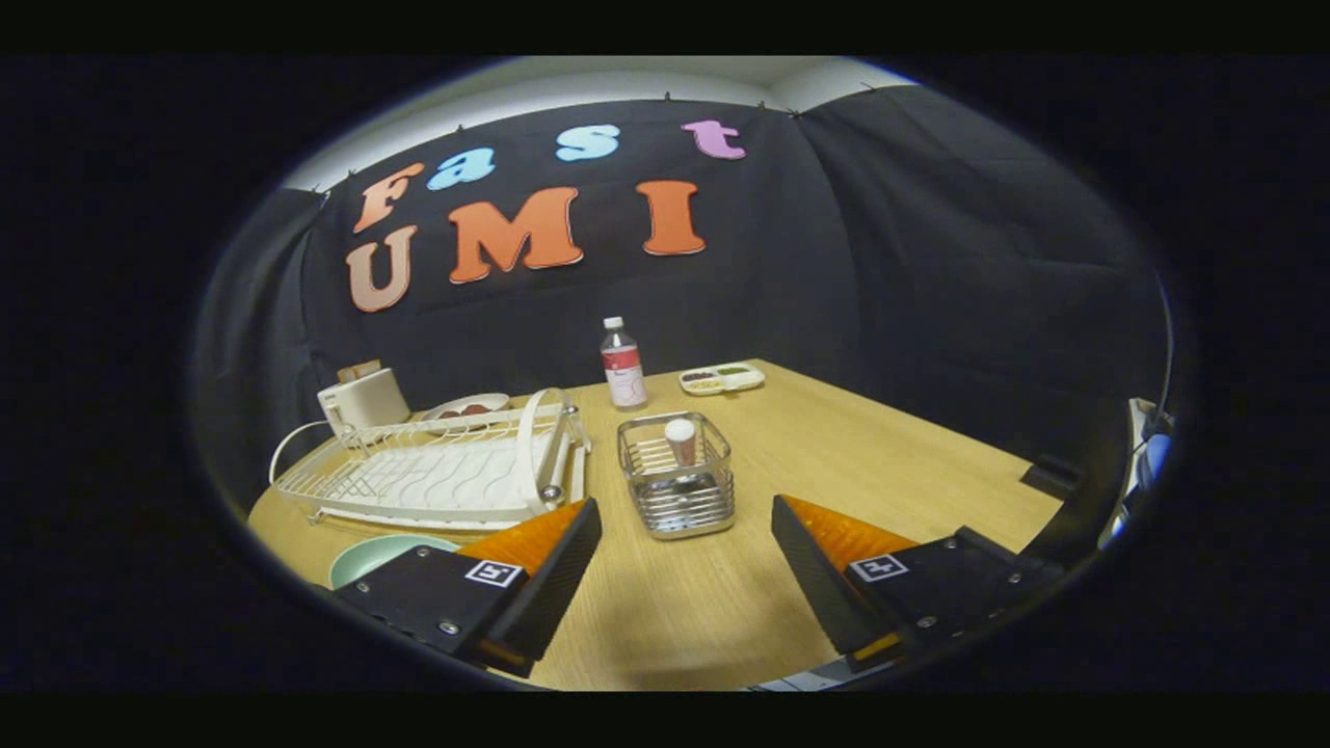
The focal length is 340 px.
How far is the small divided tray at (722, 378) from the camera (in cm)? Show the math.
Actual size ≈ 16.3 cm
Edges: (680, 385), (763, 373)
Apparent size = sqrt((763 - 680)^2 + (385 - 373)^2) = 84 px
Depth = focal length * actual size / apparent size = 340 * 16.3 / 84 = 66.0 cm
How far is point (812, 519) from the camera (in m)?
0.11
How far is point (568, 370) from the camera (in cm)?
80.0
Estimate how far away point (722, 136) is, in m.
0.69
